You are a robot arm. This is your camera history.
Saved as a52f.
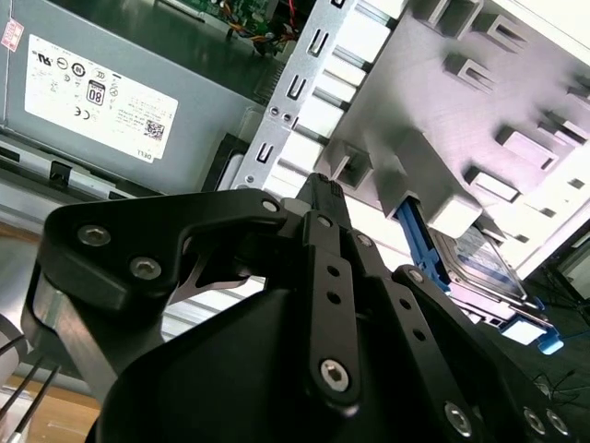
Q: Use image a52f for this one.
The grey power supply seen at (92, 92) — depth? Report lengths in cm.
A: 19.4
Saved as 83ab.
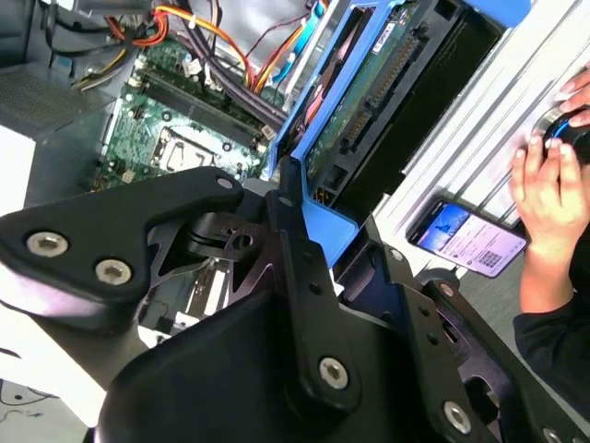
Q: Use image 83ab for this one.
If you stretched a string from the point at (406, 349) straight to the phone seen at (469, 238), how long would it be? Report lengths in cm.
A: 46.6
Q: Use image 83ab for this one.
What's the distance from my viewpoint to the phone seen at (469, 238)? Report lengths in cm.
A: 49.8
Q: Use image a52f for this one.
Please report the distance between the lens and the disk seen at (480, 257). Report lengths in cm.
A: 31.1
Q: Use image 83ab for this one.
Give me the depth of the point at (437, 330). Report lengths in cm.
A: 9.1
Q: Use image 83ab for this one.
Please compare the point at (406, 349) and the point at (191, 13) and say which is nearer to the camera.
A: point at (406, 349)
